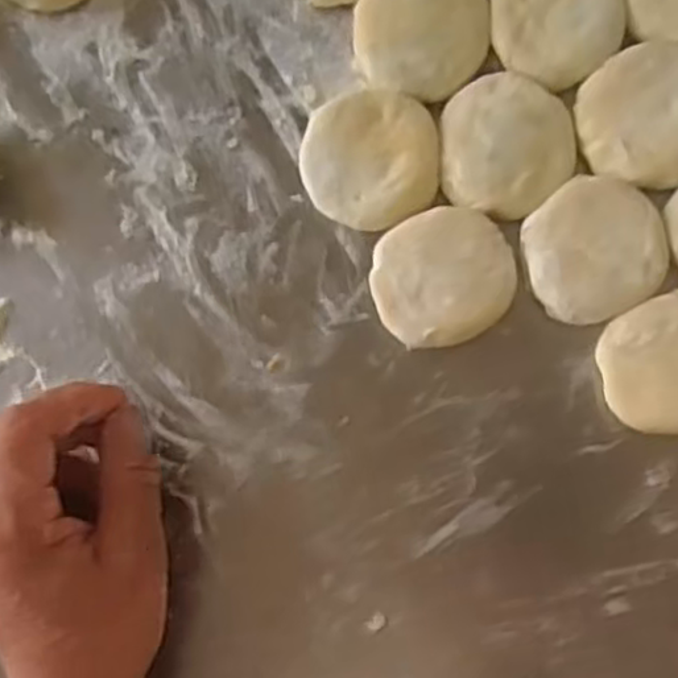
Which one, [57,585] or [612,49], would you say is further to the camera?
[612,49]

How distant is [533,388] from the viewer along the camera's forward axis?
38.6cm

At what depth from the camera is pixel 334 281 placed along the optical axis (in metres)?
0.402

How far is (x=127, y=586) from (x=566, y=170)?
247mm

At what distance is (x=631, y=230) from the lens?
14.65 inches

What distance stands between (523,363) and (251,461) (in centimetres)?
12.4

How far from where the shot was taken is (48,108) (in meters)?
0.423

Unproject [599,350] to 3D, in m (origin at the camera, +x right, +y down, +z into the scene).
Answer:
(0.107, 0.005, 0.377)

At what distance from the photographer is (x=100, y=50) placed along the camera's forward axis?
42.5cm

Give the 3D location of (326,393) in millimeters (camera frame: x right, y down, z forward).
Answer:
(-6, 24, 393)

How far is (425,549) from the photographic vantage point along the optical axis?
37.9 centimetres

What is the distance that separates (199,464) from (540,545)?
15.0 cm

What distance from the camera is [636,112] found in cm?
38.0

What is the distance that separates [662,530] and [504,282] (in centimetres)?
12.1

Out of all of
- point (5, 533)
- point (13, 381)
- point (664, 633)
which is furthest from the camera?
point (13, 381)

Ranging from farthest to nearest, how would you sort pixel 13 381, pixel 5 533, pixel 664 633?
1. pixel 13 381
2. pixel 664 633
3. pixel 5 533

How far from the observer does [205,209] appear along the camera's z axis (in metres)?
0.411

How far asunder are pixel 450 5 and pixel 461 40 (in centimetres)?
1.5

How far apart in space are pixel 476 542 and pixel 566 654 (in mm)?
58

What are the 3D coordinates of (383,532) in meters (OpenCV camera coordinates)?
(0.019, 0.083, 0.383)

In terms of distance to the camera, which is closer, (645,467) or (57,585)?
(57,585)

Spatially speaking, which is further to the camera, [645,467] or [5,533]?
[645,467]

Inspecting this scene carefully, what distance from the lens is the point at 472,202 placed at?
38.5 centimetres
